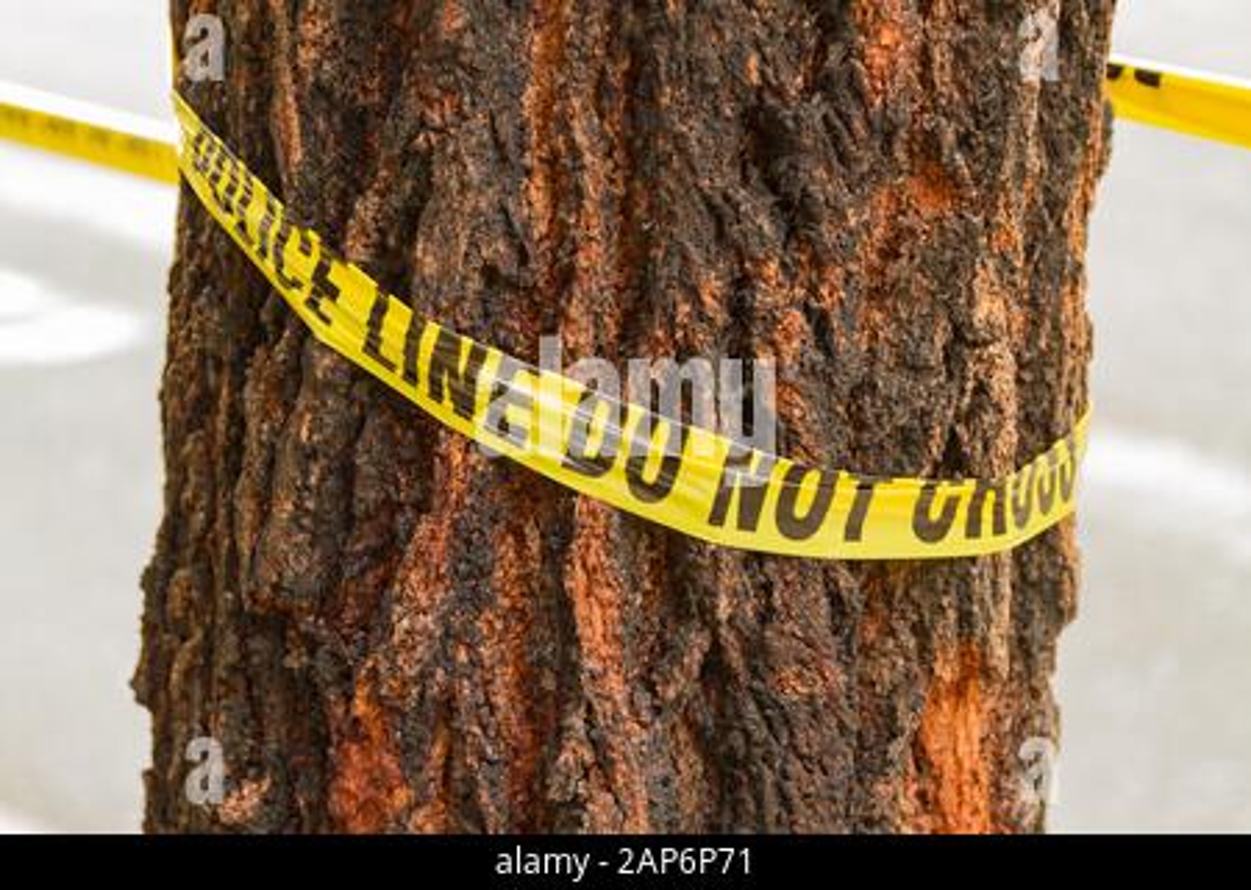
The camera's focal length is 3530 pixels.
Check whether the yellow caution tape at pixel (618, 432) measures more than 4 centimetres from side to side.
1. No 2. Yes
2.
